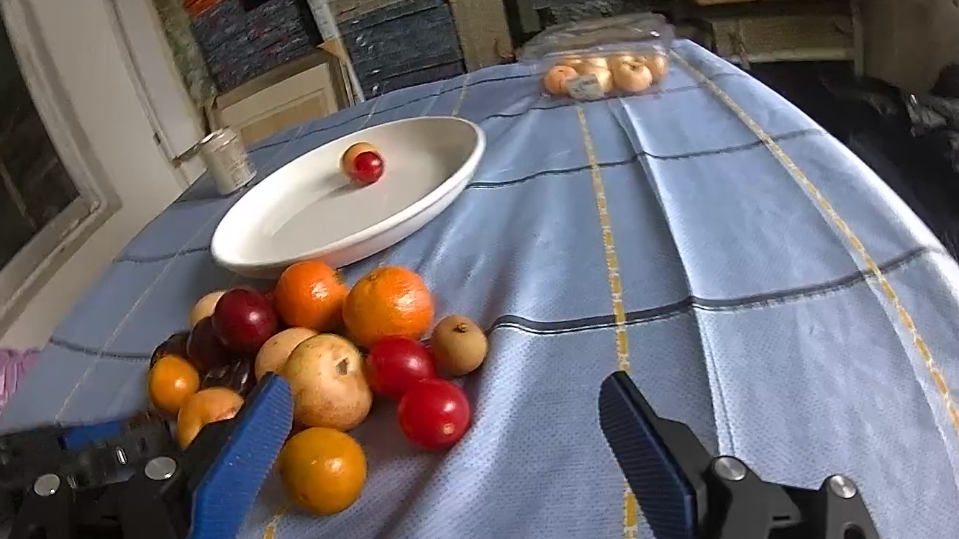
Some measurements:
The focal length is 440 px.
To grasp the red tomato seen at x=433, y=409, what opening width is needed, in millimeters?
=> roughly 29 mm
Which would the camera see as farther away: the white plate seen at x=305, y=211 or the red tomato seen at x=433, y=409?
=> the white plate
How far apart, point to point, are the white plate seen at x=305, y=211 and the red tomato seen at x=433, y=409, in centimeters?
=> roughly 30.0 cm
